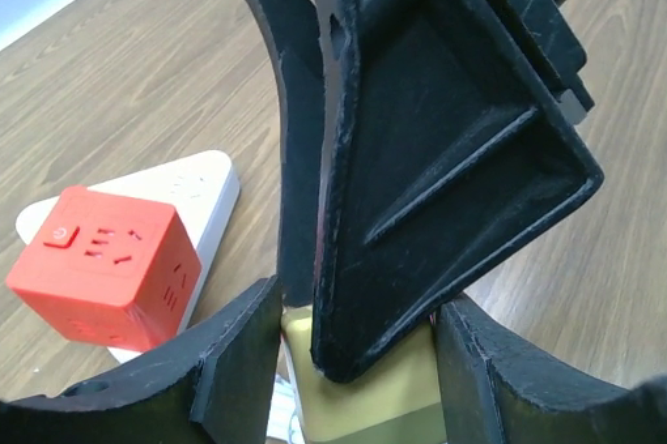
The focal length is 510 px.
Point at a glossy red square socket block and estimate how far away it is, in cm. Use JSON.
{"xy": [109, 270], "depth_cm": 22.8}
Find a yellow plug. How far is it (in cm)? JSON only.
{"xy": [365, 425], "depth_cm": 13.6}
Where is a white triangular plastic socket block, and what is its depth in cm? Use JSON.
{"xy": [199, 183], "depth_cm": 33.4}
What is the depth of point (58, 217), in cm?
24.2
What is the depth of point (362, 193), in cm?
11.6
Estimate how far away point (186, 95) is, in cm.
45.1
